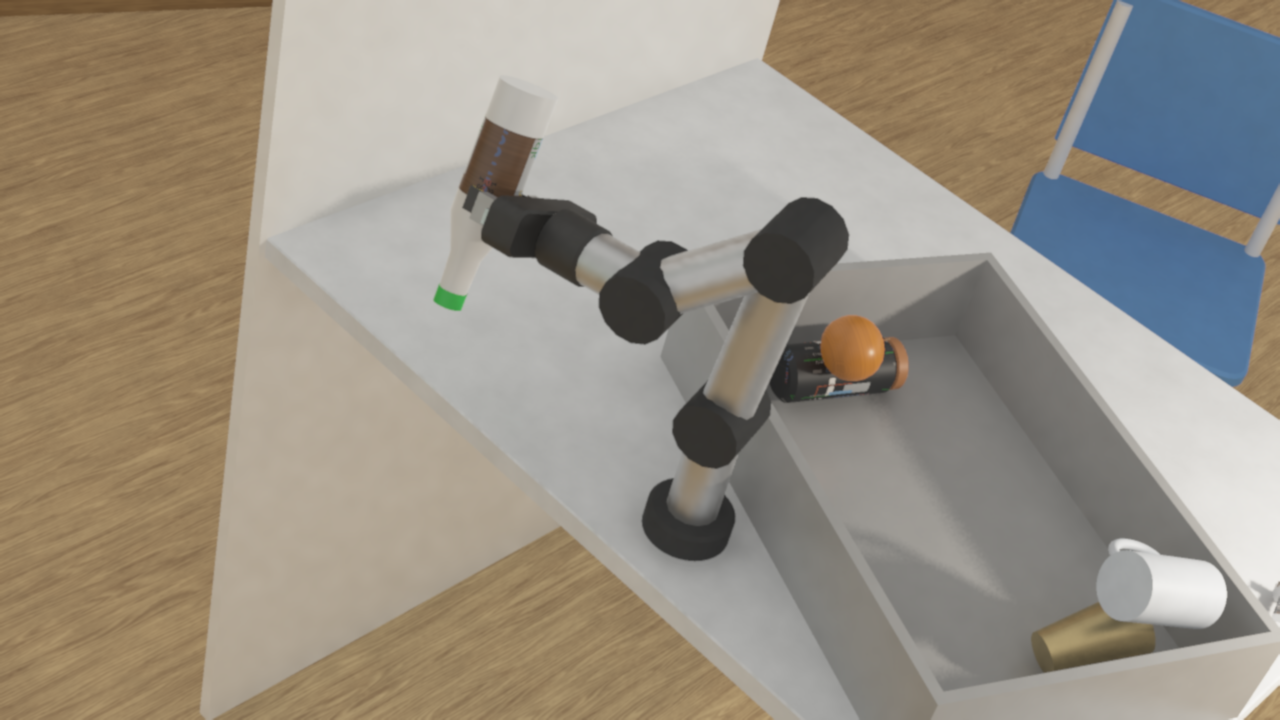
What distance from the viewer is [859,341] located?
201.3cm

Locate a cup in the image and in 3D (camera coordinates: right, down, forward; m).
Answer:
(1090, 640), at (0.439, 0.274, 1.830)

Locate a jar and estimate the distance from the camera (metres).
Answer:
(819, 383), 2.070 metres

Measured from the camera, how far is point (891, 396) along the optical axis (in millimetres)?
2150

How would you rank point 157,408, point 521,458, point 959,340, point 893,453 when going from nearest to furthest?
1. point 521,458
2. point 893,453
3. point 959,340
4. point 157,408

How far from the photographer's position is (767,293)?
166.6 centimetres

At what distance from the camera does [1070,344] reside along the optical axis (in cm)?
230.8

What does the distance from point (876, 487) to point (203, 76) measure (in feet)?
7.54

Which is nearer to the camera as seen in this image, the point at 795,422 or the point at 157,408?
the point at 795,422

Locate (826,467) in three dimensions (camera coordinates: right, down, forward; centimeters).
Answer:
(20.2, 11.6, 203.2)

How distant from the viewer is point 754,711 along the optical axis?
9.521 feet

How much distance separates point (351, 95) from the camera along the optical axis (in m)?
2.09

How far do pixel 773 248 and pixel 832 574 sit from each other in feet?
1.15

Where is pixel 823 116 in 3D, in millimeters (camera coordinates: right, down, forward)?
(253, -336, 2590)

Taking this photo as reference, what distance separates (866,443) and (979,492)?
0.13m

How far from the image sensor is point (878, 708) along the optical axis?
5.710 ft

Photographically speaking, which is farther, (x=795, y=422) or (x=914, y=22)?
(x=914, y=22)

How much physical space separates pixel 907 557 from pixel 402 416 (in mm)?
865

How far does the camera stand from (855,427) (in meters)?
2.09
